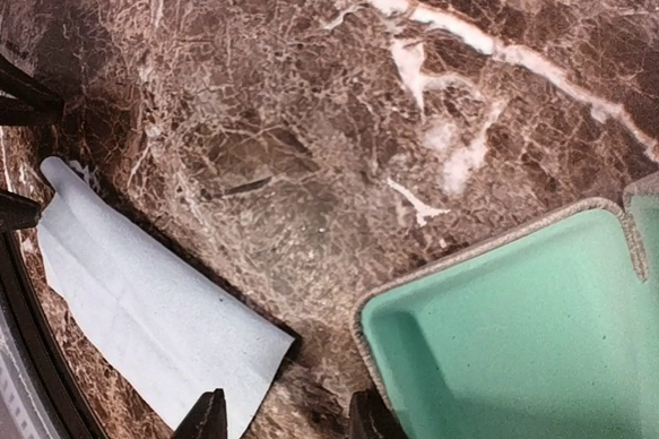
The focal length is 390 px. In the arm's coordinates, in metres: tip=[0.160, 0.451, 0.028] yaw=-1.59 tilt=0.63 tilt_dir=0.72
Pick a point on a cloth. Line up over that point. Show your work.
Cloth: at (173, 330)
Where the gripper would land: (311, 387)
Offset right in the image ≈ -0.049 m
Offset up in the image ≈ 0.012 m
Image right, in the arm's axes = (cos(yaw), sin(yaw)) = (cos(-1.59), sin(-1.59)) = (-0.019, -1.000)
Image up, in the arm's axes = (-sin(yaw), cos(yaw)) = (1.000, -0.019)
Move = offset right * image right + offset up * image up = -0.049 * (-0.019, -1.000) + 0.012 * (1.000, -0.019) = (0.013, 0.049) m
Target = tip + move = (0.160, 0.451) + (0.013, 0.049) = (0.173, 0.500) m
Distance to move = sqrt(0.013^2 + 0.049^2) = 0.051 m
Lined up to begin with (within 0.02 m)? 0.051 >= 0.02, so no
